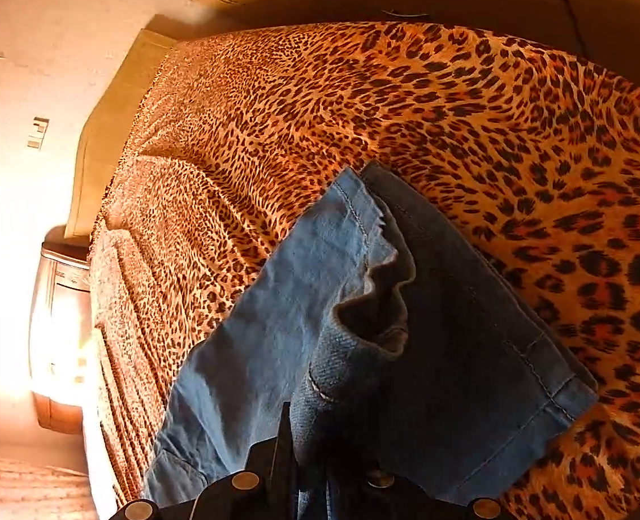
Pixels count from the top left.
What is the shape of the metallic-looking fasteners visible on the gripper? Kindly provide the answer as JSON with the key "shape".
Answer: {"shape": "round"}
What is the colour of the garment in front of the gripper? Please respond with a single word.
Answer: Blue
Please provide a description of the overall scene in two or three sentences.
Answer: A denim garment lies on a bed spread with an animal-print fabric, and a dark gripper reaches in from the bottom edge of the view. To the left, a wooden piece of furniture stands beside the bed near a pale wall, where a bright light glows.
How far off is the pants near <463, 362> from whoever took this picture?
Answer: 7.3 inches
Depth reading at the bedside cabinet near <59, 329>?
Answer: 68.9 inches
